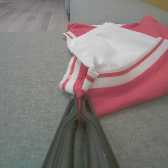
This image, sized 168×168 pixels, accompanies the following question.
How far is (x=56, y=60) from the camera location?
150mm

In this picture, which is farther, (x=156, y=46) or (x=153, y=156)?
(x=156, y=46)

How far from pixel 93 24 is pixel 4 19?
1621 mm

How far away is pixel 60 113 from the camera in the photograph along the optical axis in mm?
94

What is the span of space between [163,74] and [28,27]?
1.54 meters

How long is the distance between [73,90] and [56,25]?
153.0 cm

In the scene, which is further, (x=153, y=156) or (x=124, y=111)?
(x=124, y=111)

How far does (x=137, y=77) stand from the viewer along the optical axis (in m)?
0.12

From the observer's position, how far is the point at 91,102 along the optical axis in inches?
3.97

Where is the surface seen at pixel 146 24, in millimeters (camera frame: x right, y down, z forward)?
(136, -127, 252)

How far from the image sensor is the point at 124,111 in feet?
0.33

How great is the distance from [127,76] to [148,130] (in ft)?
0.17

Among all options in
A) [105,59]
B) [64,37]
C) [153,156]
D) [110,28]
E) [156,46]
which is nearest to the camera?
[153,156]

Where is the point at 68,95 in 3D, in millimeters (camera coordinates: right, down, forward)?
(-15, 11, 110)

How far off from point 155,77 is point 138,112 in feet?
0.15

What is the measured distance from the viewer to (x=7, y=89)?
10.9cm

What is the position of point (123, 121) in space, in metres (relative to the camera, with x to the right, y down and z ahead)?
(0.032, 0.031, 0.093)

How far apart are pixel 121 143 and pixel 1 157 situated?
0.271ft

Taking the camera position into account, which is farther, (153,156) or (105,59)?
(105,59)

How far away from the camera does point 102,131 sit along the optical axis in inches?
2.63

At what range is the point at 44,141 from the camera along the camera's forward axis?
3.07 inches

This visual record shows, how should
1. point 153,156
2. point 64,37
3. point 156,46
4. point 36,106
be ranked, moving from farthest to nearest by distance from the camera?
1. point 64,37
2. point 156,46
3. point 36,106
4. point 153,156

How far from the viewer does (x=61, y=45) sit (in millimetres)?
187
